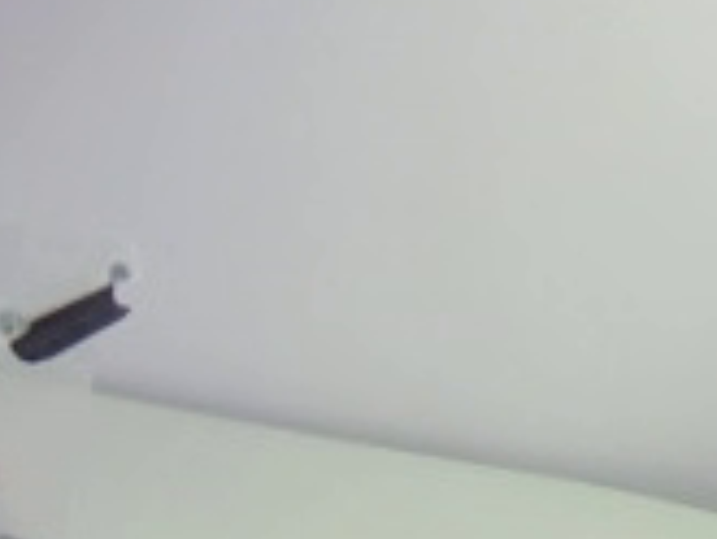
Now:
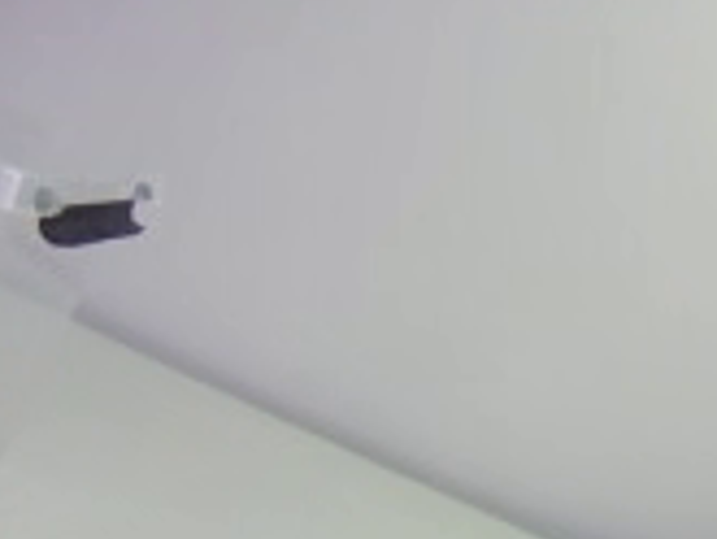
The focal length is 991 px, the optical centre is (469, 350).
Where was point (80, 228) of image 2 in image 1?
[58, 334]
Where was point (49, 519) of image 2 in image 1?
out of view
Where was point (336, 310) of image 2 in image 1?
[361, 336]
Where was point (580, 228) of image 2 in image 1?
[583, 197]
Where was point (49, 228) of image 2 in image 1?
[22, 347]
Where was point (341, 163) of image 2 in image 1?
[329, 189]
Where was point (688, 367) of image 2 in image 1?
out of view
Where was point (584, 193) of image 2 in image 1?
[579, 161]
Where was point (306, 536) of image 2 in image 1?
out of view
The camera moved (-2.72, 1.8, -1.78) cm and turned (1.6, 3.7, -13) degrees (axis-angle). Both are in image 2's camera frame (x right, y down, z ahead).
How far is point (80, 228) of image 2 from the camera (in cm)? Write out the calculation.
Same point in image 1: (58, 334)
Lens distortion: too large to triangulate
Estimated depth ≈ 39.6 cm
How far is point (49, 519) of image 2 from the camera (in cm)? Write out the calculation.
Same point in image 1: out of view, so can't triangulate
Estimated depth ≈ 47.1 cm
